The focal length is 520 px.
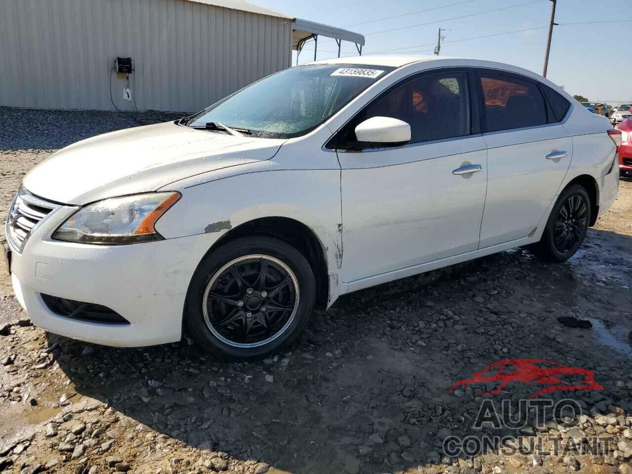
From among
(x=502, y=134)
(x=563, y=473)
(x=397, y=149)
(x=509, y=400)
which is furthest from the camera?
(x=502, y=134)

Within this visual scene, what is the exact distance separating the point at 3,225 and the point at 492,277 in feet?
14.9

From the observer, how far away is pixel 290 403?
8.56 feet

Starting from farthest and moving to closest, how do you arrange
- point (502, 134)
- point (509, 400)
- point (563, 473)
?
point (502, 134) → point (509, 400) → point (563, 473)

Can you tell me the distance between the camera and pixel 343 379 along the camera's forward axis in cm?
283

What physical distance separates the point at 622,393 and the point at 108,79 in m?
15.3

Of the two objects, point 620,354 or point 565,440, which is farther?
point 620,354

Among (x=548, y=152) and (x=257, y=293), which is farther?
(x=548, y=152)

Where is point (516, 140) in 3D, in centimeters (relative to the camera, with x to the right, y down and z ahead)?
(150, -72, 390)

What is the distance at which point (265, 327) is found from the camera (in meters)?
2.93

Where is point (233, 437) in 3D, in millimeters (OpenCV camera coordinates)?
(-371, 904, 2352)

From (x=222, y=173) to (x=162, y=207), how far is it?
0.36 m

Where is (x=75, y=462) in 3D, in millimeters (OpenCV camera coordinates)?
(-997, 936, 2162)

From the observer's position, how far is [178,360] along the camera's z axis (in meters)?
2.92

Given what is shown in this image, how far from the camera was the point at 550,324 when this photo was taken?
363 centimetres

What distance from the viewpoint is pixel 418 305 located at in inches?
151

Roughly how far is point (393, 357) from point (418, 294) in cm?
102

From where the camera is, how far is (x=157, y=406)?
8.31 feet

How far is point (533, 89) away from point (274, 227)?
271 centimetres

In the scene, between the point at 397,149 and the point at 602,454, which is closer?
the point at 602,454

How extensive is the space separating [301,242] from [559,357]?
173 centimetres

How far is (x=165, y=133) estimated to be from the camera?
3.37 metres

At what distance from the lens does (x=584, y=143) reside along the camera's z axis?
4.45 m
